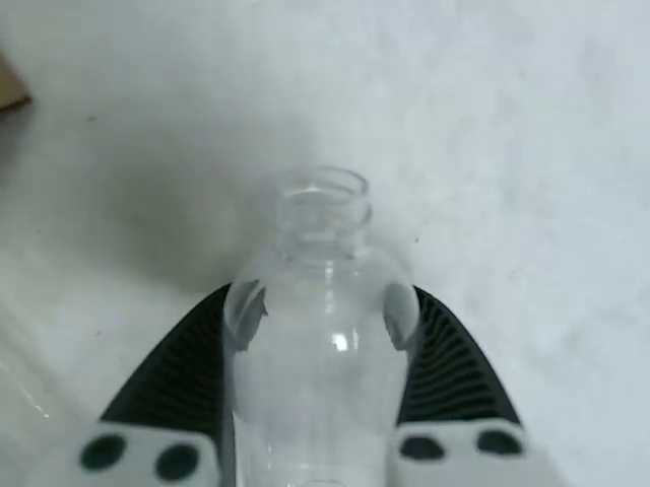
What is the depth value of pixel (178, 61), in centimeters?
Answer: 10.0 cm
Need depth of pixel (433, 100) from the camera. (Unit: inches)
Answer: 3.9 in
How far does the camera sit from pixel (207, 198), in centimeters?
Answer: 11.5 cm
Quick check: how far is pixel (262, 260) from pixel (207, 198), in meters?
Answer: 0.021 m
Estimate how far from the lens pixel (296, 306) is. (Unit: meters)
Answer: 0.121 m
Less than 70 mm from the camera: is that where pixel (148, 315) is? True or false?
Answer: false
